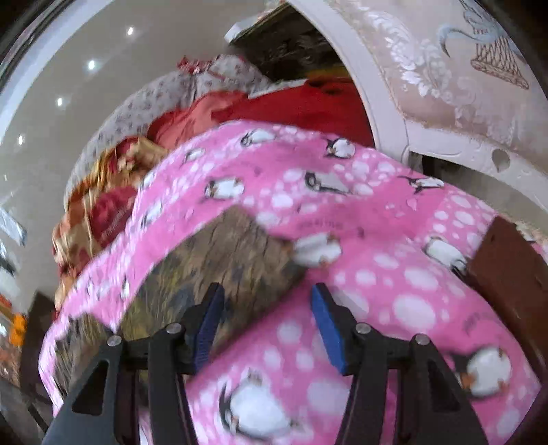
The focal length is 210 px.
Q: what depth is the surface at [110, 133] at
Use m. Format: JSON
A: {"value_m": 0.634}
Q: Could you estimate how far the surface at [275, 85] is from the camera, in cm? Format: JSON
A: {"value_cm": 75.8}
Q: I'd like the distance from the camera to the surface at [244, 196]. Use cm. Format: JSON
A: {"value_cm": 21.4}
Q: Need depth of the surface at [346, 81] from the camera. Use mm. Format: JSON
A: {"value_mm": 318}
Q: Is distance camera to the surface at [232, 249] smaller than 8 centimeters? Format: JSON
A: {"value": false}
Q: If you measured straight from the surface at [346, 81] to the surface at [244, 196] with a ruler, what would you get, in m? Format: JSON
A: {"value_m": 0.343}
